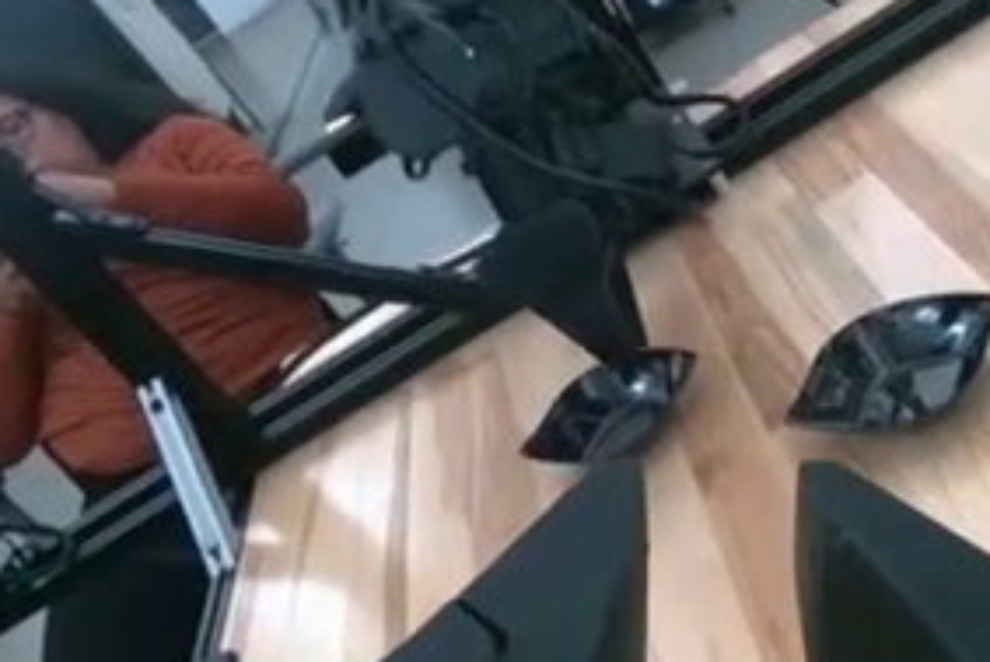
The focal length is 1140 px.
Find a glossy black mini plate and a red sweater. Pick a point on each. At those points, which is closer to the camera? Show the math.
Glossy black mini plate: pixel (606, 415), depth ≈ 60.1 cm
Red sweater: pixel (40, 394), depth ≈ 141.5 cm
Comparison: 60.1 < 141.5
Closer to the camera: glossy black mini plate
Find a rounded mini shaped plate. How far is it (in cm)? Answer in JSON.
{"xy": [904, 355], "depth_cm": 50.7}
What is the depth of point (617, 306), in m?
0.61
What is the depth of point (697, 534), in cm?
50.5
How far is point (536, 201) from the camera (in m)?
0.60
